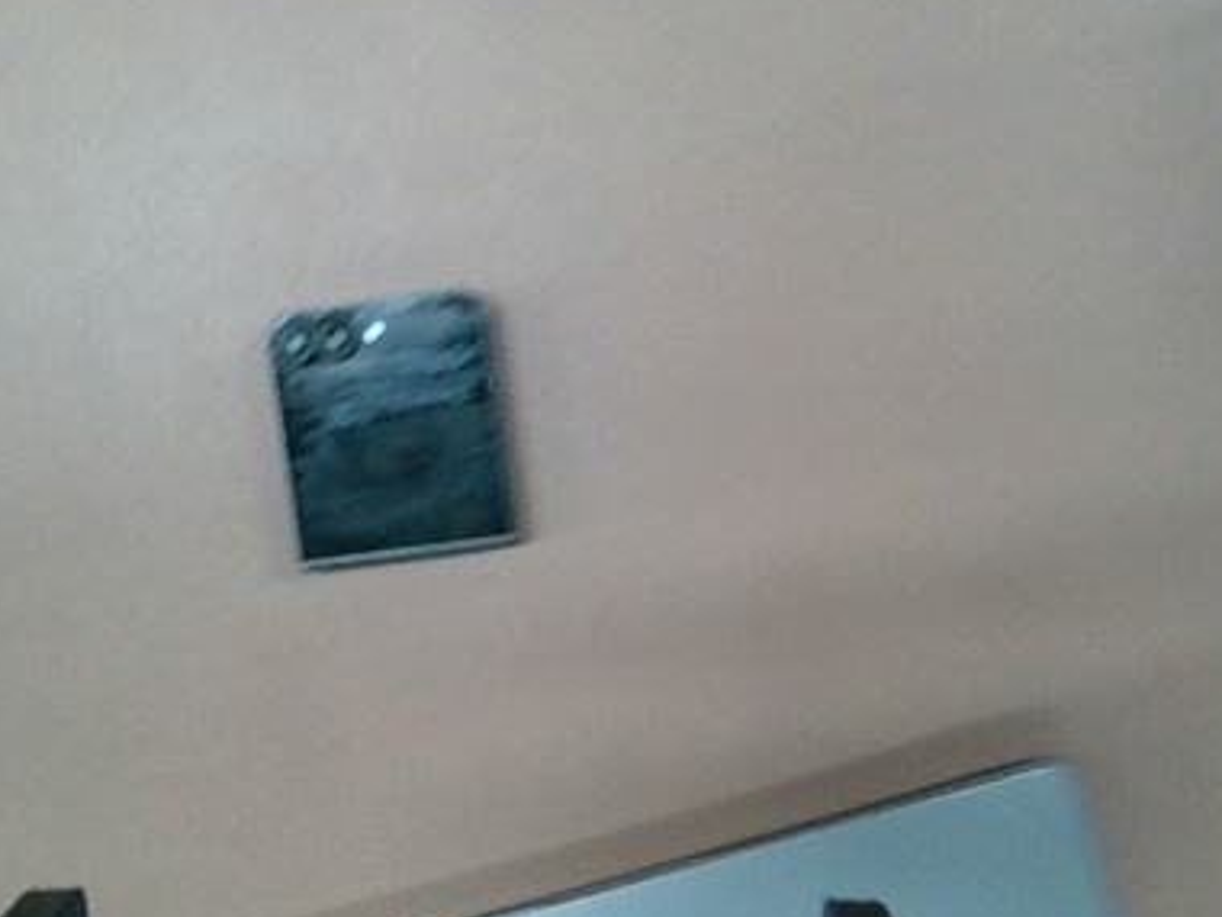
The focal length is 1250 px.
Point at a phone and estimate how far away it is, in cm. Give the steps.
Pixel: (387, 384)
Endpoints: (375, 300), (410, 558)
Size in the image = sqrt((410 - 375)^2 + (558 - 300)^2) = 260 px
True size: about 8.5 cm
Distance = focal length * true size / size in the image = 1250 * 8.5 / 260 = 40.9 cm
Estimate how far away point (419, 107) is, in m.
0.404
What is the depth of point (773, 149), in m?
0.402
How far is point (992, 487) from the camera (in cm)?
41.0
